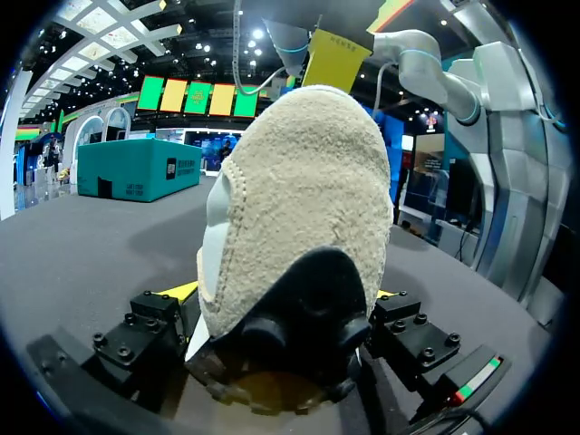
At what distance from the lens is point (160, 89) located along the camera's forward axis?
4.192 metres

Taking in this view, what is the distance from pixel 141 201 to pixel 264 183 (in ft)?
1.392

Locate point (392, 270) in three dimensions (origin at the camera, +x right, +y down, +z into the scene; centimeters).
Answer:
(13.7, 6.8, 20.3)

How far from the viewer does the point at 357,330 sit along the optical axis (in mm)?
50

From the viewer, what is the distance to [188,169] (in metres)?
0.552

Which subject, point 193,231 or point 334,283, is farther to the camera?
point 193,231

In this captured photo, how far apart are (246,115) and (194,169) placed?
6153 millimetres

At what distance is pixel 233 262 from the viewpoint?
0.054 metres

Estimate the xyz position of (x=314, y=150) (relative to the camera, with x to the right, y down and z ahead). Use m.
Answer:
(0.010, -0.020, 0.055)

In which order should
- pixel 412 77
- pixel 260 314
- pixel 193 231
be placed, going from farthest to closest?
pixel 412 77 → pixel 193 231 → pixel 260 314

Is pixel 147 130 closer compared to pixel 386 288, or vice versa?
pixel 386 288

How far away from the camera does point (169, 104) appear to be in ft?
14.786

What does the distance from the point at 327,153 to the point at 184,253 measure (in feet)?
0.605

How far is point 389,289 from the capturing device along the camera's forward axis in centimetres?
16.2

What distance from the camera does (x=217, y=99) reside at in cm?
504.4

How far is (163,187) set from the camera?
0.404 meters

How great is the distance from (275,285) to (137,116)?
23.443ft

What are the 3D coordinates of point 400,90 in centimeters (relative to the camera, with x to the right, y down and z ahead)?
(342.5, -365.7, 389.6)

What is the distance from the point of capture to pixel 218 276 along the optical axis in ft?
0.181

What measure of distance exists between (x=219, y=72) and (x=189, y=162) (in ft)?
20.863

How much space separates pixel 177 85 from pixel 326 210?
269.30 inches

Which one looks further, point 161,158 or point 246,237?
point 161,158

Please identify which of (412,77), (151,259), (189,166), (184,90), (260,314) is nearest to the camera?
(260,314)
